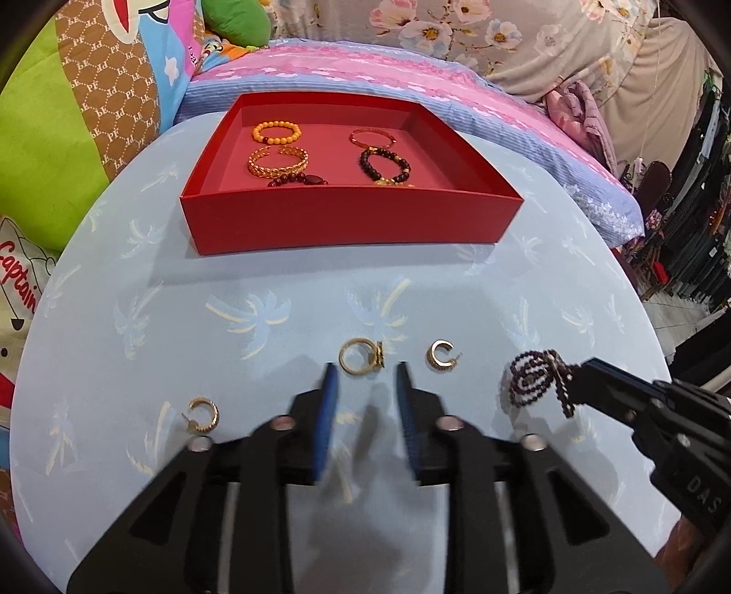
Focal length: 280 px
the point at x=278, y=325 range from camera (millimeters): 151
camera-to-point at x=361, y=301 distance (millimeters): 170
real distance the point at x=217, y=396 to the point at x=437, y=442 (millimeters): 108
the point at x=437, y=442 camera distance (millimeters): 73
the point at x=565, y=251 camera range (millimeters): 256
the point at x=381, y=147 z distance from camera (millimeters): 288
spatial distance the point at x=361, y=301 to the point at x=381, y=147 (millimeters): 210
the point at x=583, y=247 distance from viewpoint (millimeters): 275
